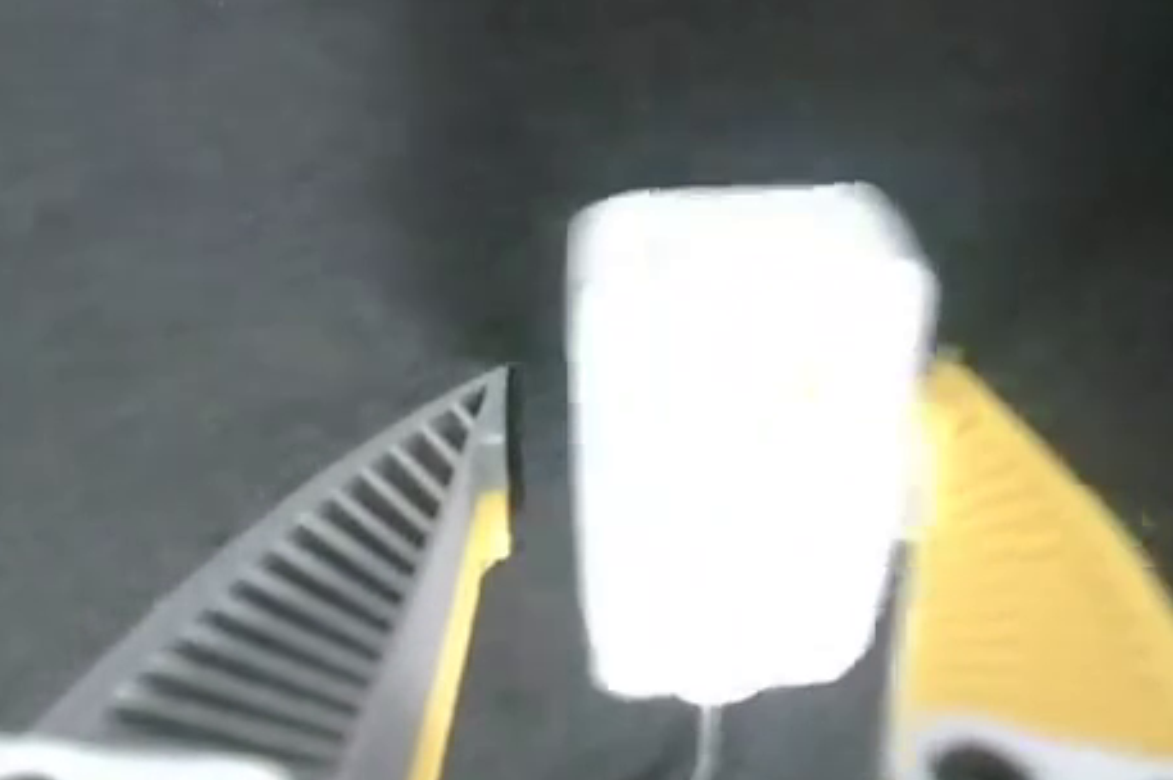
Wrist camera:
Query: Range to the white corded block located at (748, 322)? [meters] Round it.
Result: It's roughly 0.11 m from the lens.
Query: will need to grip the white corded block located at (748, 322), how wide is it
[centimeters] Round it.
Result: Looks like 3 cm.
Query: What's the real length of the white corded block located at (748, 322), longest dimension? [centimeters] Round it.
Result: Around 5 cm, longest side.
